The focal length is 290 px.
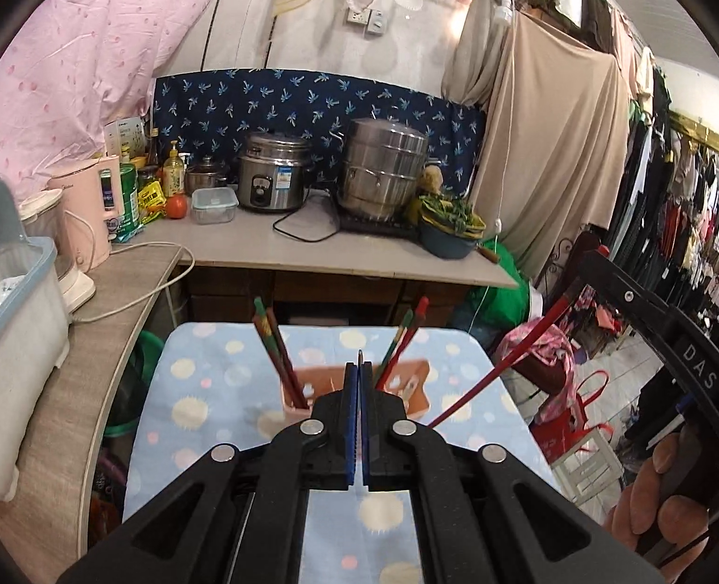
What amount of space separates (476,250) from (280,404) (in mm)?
946

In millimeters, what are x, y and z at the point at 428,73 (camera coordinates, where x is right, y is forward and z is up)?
(318, 1026, 1013)

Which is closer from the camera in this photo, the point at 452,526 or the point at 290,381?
the point at 452,526

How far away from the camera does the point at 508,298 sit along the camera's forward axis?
106.2 cm

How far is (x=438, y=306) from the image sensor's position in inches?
41.73

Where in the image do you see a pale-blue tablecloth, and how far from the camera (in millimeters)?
(208, 380), 420 millimeters

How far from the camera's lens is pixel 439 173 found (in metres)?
1.005

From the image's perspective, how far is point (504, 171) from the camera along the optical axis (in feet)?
3.501

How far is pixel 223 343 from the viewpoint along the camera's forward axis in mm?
494

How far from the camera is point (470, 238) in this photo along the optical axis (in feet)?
2.851

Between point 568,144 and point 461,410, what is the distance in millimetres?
1303

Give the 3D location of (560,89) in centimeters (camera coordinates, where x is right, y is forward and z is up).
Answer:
(92.4, 82.5, 93.5)

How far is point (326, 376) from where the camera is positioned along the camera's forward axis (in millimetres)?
332

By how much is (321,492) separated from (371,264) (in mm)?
585

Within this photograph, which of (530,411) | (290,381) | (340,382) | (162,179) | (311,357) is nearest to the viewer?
(290,381)

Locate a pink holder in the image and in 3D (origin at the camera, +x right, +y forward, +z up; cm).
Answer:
(415, 401), at (7.6, 37.1, -15.1)

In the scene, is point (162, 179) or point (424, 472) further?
point (162, 179)

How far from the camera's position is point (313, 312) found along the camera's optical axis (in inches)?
49.46

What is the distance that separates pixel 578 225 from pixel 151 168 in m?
1.881
